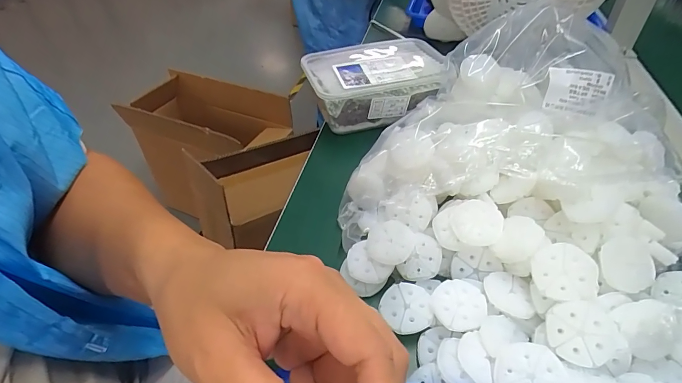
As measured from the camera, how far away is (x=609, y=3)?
2.123 ft

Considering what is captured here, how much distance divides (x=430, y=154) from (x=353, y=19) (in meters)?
1.026

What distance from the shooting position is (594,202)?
0.895ft

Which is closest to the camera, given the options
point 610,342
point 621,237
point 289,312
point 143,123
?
point 289,312

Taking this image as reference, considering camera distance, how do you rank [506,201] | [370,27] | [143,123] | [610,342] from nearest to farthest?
[610,342], [506,201], [370,27], [143,123]

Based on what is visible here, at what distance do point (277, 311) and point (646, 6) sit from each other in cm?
74.4

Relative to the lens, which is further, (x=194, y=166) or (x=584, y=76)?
(x=194, y=166)

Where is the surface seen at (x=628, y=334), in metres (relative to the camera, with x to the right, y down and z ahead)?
(0.179, 0.089, 0.237)

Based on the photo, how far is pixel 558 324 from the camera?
0.244m

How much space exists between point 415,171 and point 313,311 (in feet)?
0.636

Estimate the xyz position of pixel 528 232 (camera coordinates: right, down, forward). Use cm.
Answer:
(13.8, 3.0, 28.1)

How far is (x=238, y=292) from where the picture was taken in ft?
0.579

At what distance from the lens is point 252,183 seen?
0.832 meters

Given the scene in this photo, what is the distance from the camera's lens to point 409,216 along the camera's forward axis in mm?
324

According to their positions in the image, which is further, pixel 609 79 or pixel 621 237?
pixel 609 79

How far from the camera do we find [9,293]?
0.210 m

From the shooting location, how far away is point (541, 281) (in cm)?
25.9

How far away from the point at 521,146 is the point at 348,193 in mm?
156

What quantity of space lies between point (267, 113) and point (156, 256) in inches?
42.07

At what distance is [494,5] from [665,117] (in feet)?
0.871

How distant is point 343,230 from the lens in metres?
0.349

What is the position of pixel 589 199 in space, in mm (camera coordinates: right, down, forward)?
(179, 6, 275)

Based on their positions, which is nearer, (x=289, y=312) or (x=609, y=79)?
(x=289, y=312)
